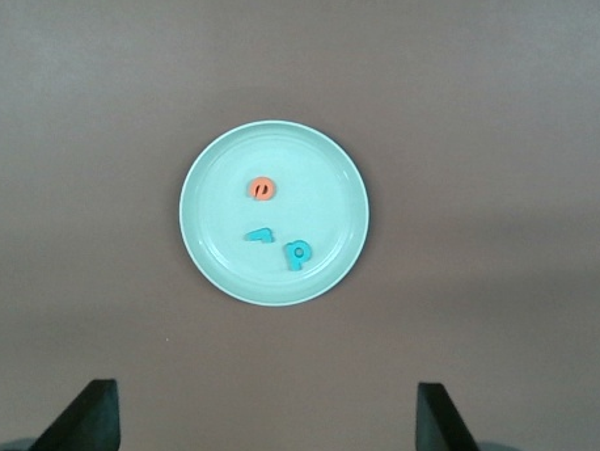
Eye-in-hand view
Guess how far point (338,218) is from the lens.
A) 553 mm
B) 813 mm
A)
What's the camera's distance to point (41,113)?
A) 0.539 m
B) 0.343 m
A)
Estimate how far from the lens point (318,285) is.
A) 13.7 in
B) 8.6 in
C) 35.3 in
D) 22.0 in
D)
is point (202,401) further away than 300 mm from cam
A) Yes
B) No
A)
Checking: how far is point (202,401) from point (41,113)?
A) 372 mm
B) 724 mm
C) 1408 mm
A)
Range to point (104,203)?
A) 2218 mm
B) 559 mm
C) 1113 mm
B)
